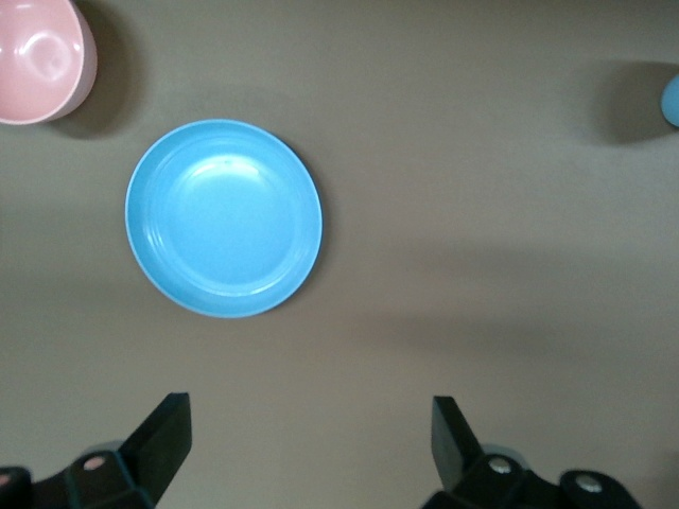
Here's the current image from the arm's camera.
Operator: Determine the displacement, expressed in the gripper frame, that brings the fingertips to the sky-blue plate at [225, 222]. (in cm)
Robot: 10.8 cm to the left / 6.4 cm up / 27.5 cm forward
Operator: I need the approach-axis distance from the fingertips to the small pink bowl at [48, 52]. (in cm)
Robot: approx. 25.9 cm
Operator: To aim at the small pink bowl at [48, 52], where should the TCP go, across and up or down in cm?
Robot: 27.0 cm to the left / 22.8 cm up
